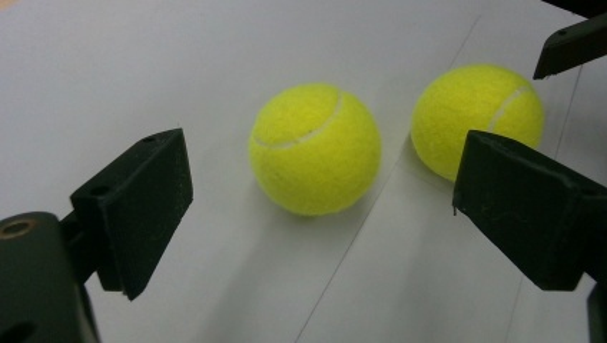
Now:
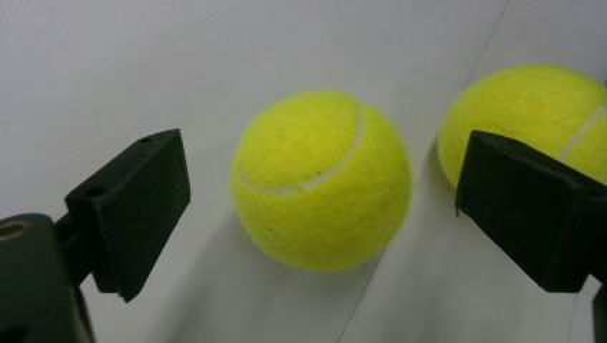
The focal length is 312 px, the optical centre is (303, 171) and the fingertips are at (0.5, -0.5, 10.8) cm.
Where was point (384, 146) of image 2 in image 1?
[356, 116]
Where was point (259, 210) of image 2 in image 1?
[270, 161]
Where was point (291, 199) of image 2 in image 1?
[291, 149]
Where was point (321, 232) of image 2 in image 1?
[312, 172]
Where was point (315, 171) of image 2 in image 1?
[307, 130]
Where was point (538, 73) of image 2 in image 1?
[475, 69]
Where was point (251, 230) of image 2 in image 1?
[263, 179]
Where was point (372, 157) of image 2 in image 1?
[347, 122]
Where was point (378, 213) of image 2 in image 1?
[352, 161]
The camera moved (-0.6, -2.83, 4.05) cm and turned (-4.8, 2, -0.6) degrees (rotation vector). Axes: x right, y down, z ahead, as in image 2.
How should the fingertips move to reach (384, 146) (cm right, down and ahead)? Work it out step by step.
In image 1: (356, 116)
Lens distortion: small
Without the rotation = (356, 116) rotated by (4.8, -2, 0.6) degrees = (346, 89)
Disparity in y = 89 - 146 = -57 px
Pixels from centre = 89 - 171 = -82 px
Depth = (focal length * move down - pixels from centre * move ahead) / disparity = (312 * (-2.83) - (-82) * 4.05) / (-57) = (-882.96 - (-332.1)) / (-57) = -550.86 / (-57) = 9.7 cm
Right of the camera = (x - centre x) * depth / focal length = (384 - 303) * 9.7 / 312 = 2.5 cm
Down from the camera = (y - centre y) * depth / focal length = (146 - 171) * 9.7 / 312 = -0.8 cm
Offset = (right, down, depth) - fingertips = (2.5, -0.8, 9.7) - (0.5, -0.5, 10.8) = (2.0, -0.3, -1.1) cm
Between the fingers? maybe
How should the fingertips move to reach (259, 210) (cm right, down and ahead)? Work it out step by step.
In image 1: (270, 161)
Lens distortion: small
Without the rotation = (270, 161) rotated by (4.8, -2, 0.6) degrees = (259, 134)
Disparity in y = 134 - 210 = -76 px
Pixels from centre = 134 - 171 = -37 px
Depth = (focal length * move down - pixels from centre * move ahead) / disparity = (312 * (-2.83) - (-37) * 4.05) / (-76) = (-882.96 - (-149.85)) / (-76) = -733.11 / (-76) = 9.6 cm
Right of the camera = (x - centre x) * depth / focal length = (259 - 303) * 9.6 / 312 = -1.4 cm
Down from the camera = (y - centre y) * depth / focal length = (210 - 171) * 9.6 / 312 = 1.2 cm
Offset = (right, down, depth) - fingertips = (-1.4, 1.2, 9.6) - (0.5, -0.5, 10.8) = (-1.9, 1.7, -1.2) cm
Between the fingers? maybe
